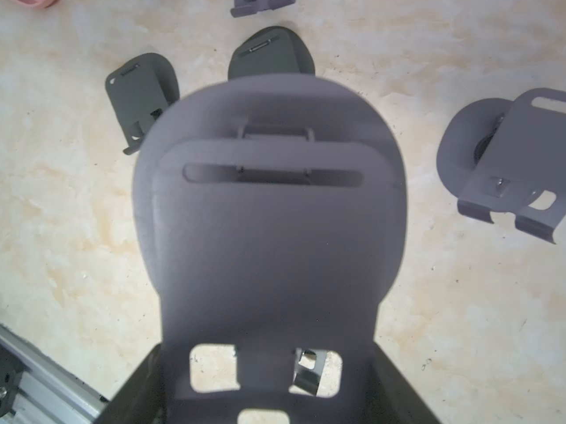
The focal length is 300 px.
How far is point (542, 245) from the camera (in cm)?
23.0
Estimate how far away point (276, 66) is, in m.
0.264
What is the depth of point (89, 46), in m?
0.340
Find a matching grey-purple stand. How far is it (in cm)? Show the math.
Location: (537, 164)
Opposite edges: (514, 215), (553, 89)
Span in the image = sqrt((553 - 514)^2 + (215 - 89)^2) = 132 px
Actual span: about 7.7 cm
Depth = focal length * actual span / span in the image = 300 * 7.7 / 132 = 17.5 cm
